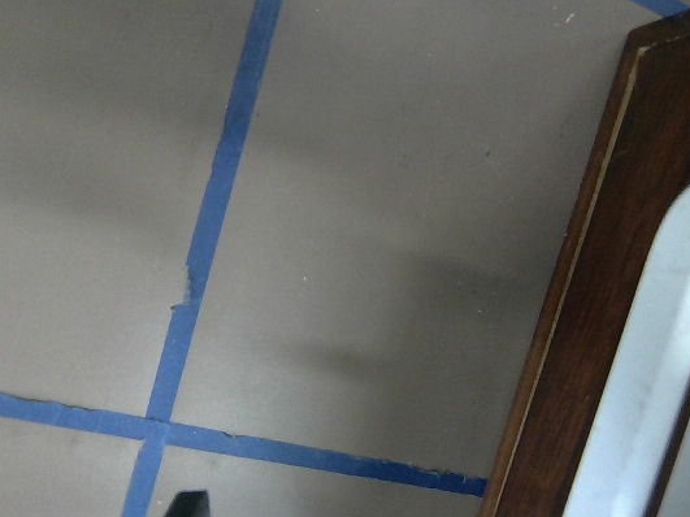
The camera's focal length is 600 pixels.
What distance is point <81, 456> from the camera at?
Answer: ~24.3 centimeters.
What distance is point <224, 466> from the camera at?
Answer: ~25.9 centimeters.
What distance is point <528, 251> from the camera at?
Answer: ~28.1 centimeters.
